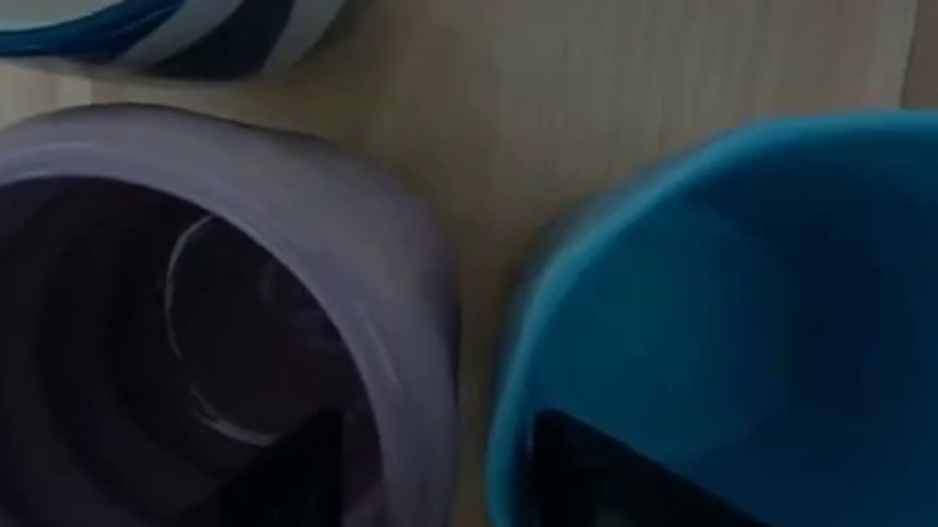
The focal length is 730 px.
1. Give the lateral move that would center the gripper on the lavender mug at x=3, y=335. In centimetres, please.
left by 6.9
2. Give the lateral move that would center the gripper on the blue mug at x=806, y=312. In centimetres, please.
right by 8.8
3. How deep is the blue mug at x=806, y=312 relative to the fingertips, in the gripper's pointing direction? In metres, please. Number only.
0.063
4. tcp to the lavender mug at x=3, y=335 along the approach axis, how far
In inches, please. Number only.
0.3
